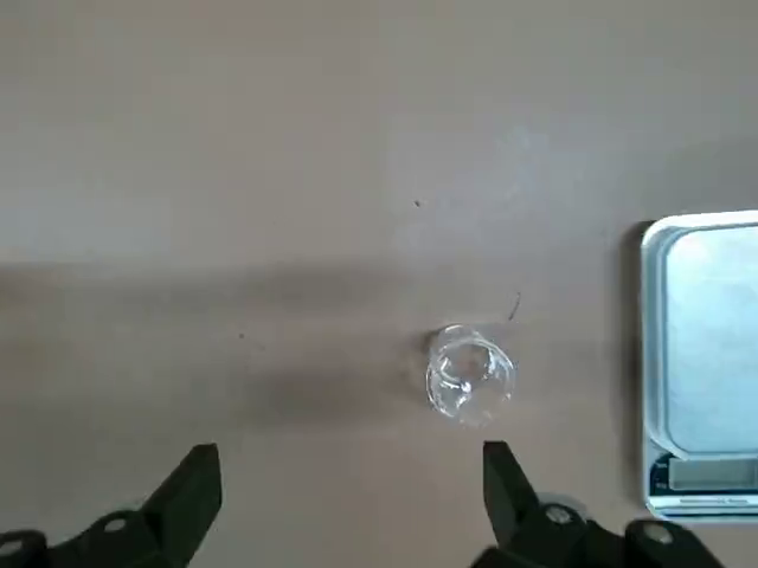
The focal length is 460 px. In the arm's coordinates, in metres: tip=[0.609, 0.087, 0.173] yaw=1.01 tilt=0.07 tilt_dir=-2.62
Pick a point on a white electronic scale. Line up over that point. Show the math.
White electronic scale: pixel (708, 355)
Going straight down, the gripper lands at: (384, 344)
Error right in the image: about 0.201 m
Error up in the image: about 0.001 m
Image right, in the arm's axes = (cos(yaw), sin(yaw)) = (cos(1.01), sin(1.01)) = (0.532, 0.847)
Image up, in the arm's axes = (-sin(yaw), cos(yaw)) = (-0.847, 0.532)
Move = error right * image right + error up * image up = 0.201 * (0.532, 0.847) + 0.001 * (-0.847, 0.532) = (0.106, 0.171) m
Target = tip + move = (0.609, 0.087) + (0.106, 0.171) = (0.715, 0.258) m
Distance to move = sqrt(0.106^2 + 0.171^2) = 0.201 m
Lined up before moving (within 0.02 m)? 0.201 >= 0.02, so no
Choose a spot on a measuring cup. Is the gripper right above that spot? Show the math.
Measuring cup: pixel (469, 375)
Going straight down, the gripper lands at: (384, 344)
Error right in the image: about 0.060 m
Error up in the image: about -0.022 m
Image right, in the arm's axes = (cos(yaw), sin(yaw)) = (cos(1.01), sin(1.01)) = (0.532, 0.847)
Image up, in the arm's axes = (-sin(yaw), cos(yaw)) = (-0.847, 0.532)
Move = error right * image right + error up * image up = 0.060 * (0.532, 0.847) + (-0.022) * (-0.847, 0.532) = (0.051, 0.039) m
Target = tip + move = (0.609, 0.087) + (0.051, 0.039) = (0.660, 0.126) m
Distance to move = sqrt(0.051^2 + 0.039^2) = 0.064 m
Lined up (within 0.02 m)? 0.064 >= 0.02, so no
